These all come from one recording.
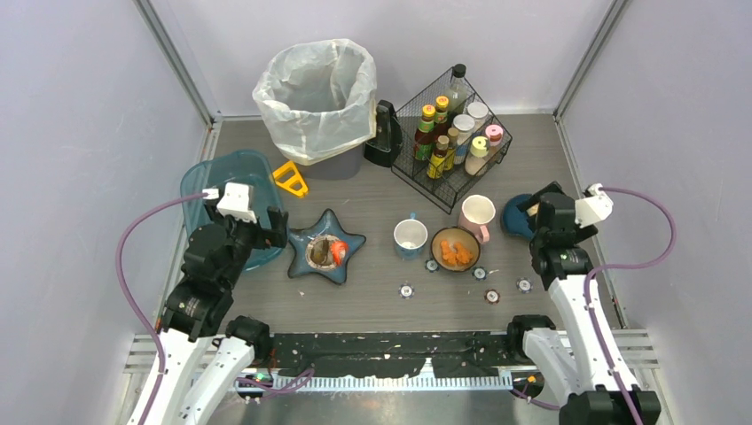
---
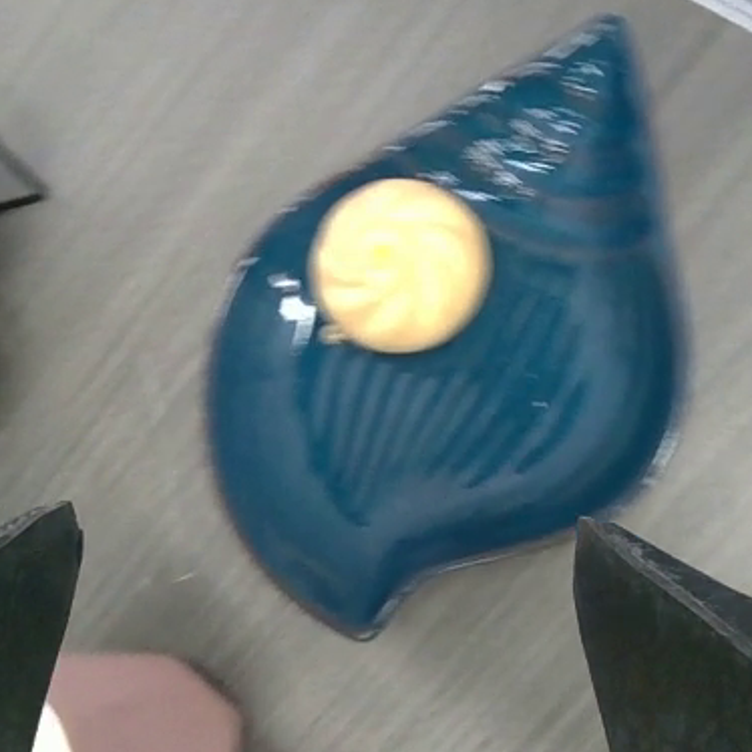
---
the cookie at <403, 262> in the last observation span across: 6 cm
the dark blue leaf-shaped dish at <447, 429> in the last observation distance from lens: 29 cm
